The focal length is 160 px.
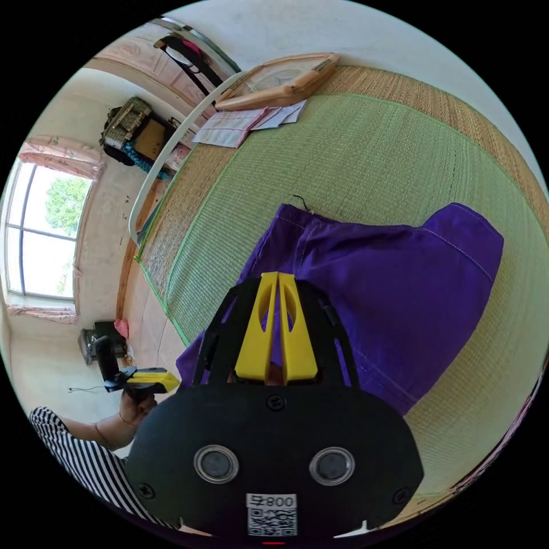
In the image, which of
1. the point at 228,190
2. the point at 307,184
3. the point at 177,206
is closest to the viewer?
the point at 307,184

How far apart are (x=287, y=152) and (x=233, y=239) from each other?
0.247m

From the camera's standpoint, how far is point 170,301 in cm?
44.3

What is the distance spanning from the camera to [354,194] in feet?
0.800

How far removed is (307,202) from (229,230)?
192mm

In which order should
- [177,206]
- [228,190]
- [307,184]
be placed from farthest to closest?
[177,206] > [228,190] > [307,184]

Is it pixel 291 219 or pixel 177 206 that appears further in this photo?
pixel 177 206

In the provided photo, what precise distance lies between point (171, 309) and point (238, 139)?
57.8 centimetres

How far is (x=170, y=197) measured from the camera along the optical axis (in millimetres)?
531

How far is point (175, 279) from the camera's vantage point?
1.441 feet

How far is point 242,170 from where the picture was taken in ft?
1.207

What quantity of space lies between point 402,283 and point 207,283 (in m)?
0.399

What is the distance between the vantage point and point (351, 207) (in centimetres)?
24.6

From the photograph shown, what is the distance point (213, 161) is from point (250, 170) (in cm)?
21.3

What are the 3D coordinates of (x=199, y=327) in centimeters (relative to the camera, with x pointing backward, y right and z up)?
(-37.1, -20.0, -12.0)

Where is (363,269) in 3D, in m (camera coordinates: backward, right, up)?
(-0.207, 0.120, 0.015)

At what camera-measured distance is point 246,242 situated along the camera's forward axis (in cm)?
33.4

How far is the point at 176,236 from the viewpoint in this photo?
468 mm

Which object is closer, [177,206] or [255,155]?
[255,155]

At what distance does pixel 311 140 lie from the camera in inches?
11.23

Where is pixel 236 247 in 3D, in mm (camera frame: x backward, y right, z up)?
(-346, -92, 73)

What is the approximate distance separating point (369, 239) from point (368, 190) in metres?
0.106
